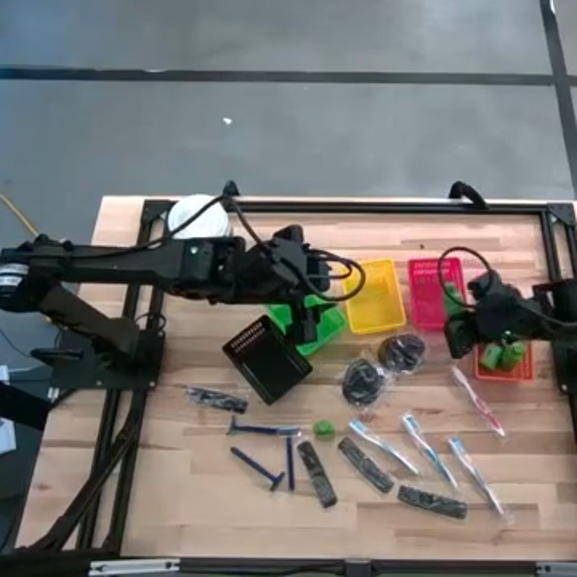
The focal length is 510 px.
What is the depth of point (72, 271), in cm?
63.3
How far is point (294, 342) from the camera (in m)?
0.76
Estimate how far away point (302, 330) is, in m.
0.75
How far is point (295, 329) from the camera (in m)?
0.76
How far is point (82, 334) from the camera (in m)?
0.84
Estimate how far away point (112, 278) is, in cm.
64.9
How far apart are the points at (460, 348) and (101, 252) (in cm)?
52.8
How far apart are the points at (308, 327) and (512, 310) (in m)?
0.29
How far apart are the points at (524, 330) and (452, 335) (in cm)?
11.3
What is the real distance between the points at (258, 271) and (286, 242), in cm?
5.3
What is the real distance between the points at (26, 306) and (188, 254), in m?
0.24
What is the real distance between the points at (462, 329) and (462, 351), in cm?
3.5
